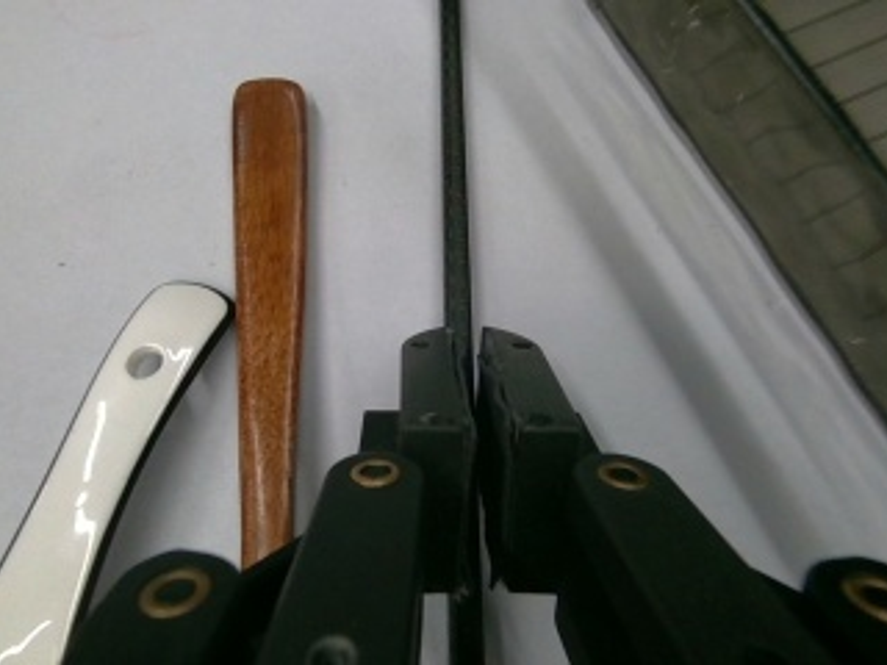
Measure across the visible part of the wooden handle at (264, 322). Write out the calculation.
Physical span ~ 1.2 cm
Edge pixels: (239, 322), (300, 322)
Apparent span = 300 - 239 = 61 px
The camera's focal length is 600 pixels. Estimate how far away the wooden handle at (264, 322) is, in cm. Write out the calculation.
Distance = focal length * physical span / apparent span = 600 * 1.2 / 61 = 11.8 cm
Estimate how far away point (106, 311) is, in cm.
11.9
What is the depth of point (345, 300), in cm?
11.9
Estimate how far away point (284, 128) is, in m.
0.12
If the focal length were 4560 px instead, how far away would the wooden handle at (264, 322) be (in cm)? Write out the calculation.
Distance = focal length * physical span / apparent span = 4560 * 1.2 / 61 = 89.7 cm
